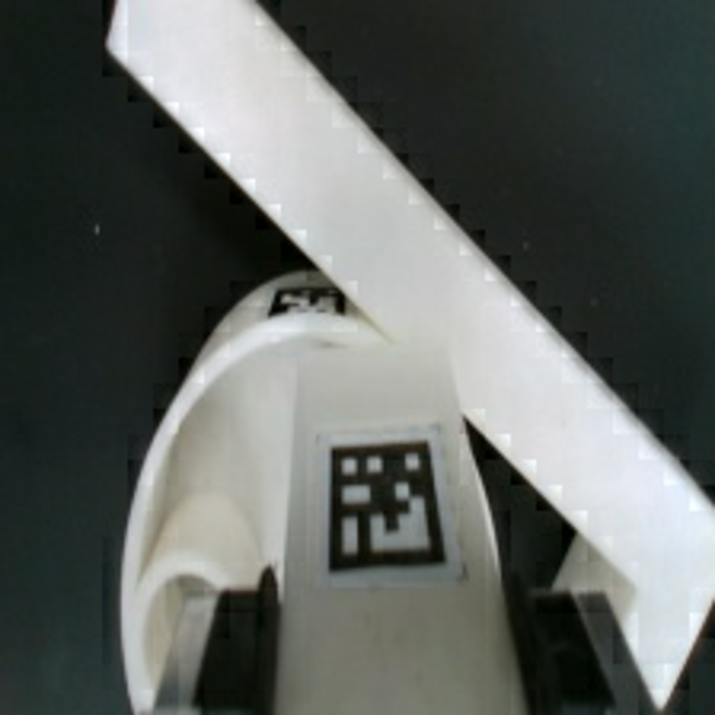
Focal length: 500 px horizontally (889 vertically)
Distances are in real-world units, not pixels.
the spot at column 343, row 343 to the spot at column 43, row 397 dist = 10.6 centimeters
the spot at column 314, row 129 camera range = 11.2 centimeters
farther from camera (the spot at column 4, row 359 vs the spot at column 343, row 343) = The spot at column 4, row 359
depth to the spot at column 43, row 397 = 15.4 centimeters
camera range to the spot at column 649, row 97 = 14.0 centimeters
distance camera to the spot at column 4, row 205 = 14.5 centimeters
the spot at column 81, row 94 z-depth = 14.0 centimeters
